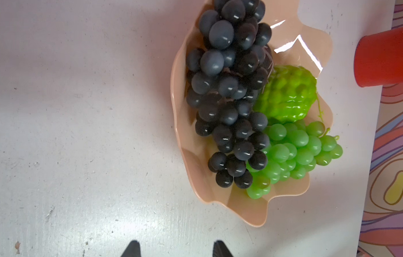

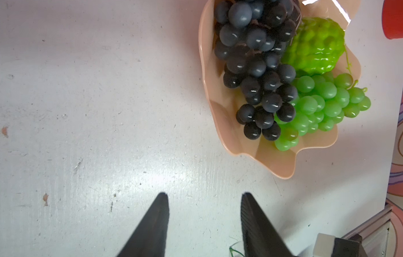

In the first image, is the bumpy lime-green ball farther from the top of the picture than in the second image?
Yes
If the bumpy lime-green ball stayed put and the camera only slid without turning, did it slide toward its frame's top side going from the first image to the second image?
No
